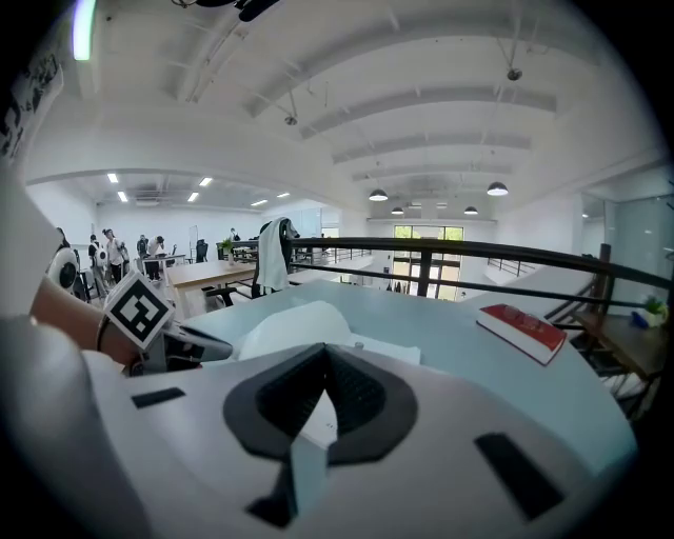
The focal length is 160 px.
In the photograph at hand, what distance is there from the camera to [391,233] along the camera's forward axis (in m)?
6.082

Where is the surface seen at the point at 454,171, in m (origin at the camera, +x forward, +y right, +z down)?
(3.627, 3.735, -2.903)

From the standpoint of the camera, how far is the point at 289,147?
127.94 inches

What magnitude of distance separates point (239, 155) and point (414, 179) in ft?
17.541

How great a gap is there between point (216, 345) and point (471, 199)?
23.984 feet

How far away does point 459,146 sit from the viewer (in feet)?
9.157

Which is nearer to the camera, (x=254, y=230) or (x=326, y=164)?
(x=326, y=164)

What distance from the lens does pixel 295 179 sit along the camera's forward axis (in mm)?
3580

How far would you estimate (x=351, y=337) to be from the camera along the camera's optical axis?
0.409 metres

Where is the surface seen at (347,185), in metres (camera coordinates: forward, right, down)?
(5.185, 0.592, -2.859)

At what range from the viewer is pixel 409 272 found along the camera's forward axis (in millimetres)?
6765

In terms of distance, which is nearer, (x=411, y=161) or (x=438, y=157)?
(x=438, y=157)

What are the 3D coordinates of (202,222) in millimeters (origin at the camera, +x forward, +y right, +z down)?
(4485, -4342, -1536)

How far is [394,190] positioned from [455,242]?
594.5cm

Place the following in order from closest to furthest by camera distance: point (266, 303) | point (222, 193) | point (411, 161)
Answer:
point (266, 303) → point (411, 161) → point (222, 193)

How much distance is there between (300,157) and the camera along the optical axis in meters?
3.565

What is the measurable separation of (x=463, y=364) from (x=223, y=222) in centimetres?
652.1

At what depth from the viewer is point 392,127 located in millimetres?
2867

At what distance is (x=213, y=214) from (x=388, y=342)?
6.389 metres

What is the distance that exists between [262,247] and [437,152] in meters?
5.034

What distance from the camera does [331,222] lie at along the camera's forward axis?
5415 mm

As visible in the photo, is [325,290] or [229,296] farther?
[229,296]

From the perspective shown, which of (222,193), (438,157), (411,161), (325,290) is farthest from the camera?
(222,193)
